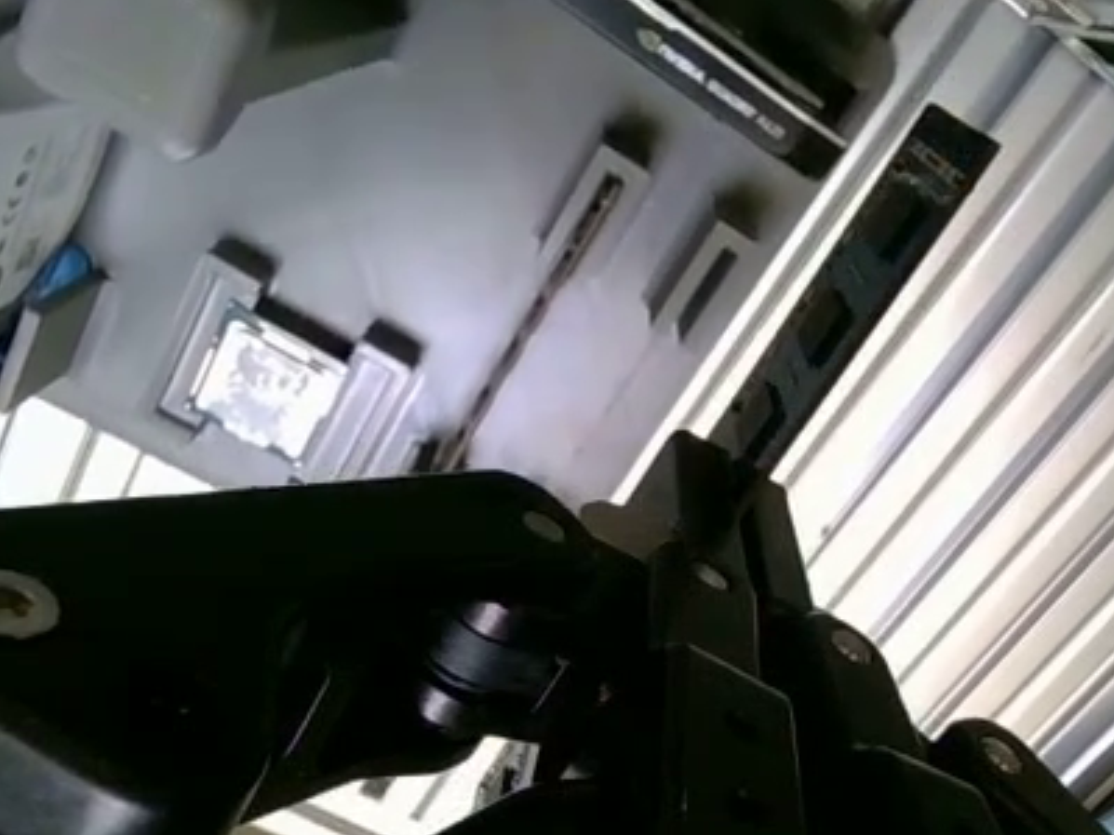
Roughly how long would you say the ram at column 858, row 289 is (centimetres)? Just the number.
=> 5.2
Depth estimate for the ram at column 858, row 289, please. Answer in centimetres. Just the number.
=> 14.7
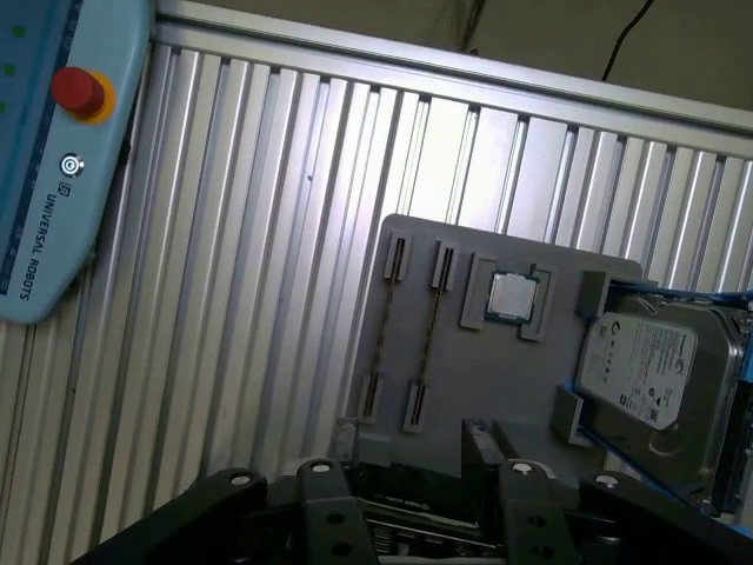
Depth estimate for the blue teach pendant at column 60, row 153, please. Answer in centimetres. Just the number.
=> 32.8
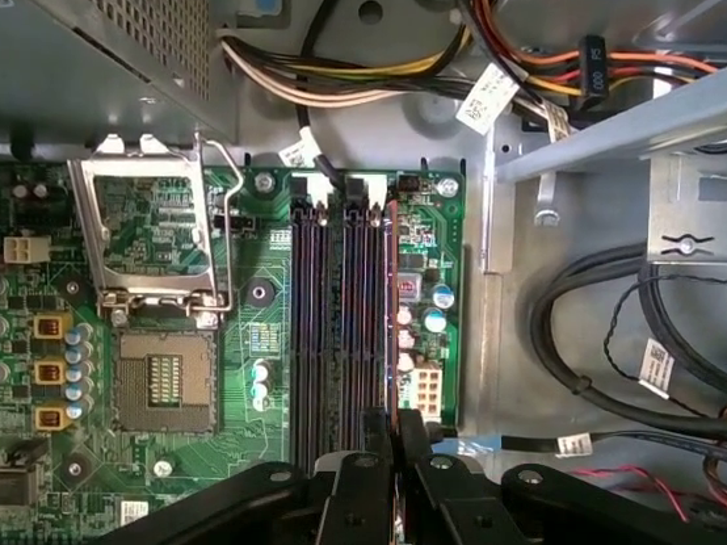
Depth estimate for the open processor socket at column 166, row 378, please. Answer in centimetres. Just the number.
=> 20.9
